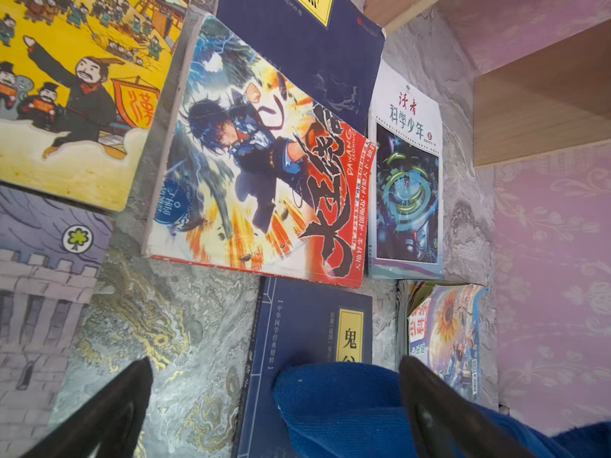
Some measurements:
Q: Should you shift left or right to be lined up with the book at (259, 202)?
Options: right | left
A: left
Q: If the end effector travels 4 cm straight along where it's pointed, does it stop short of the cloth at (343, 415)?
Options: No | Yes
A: No
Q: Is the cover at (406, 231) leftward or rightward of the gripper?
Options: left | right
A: right
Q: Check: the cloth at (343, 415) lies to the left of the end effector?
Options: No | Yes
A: No
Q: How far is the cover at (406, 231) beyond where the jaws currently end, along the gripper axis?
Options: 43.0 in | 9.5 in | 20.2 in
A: 9.5 in
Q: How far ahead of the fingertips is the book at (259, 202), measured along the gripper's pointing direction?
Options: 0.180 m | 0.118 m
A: 0.118 m
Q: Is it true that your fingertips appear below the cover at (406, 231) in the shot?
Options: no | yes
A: yes
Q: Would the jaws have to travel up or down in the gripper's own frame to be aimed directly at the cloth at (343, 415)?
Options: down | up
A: down
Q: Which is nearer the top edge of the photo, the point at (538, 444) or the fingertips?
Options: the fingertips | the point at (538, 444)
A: the fingertips
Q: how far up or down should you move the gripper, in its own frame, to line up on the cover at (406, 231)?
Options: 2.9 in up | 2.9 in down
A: 2.9 in down
